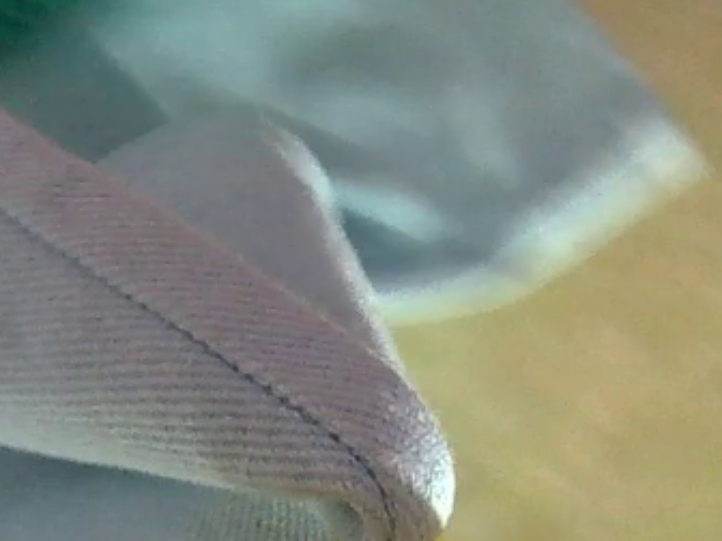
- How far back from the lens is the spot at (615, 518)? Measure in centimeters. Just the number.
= 28.5
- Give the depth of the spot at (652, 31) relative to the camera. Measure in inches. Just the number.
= 12.3
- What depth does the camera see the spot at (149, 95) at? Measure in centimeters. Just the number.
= 34.7
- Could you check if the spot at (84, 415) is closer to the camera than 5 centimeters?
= no
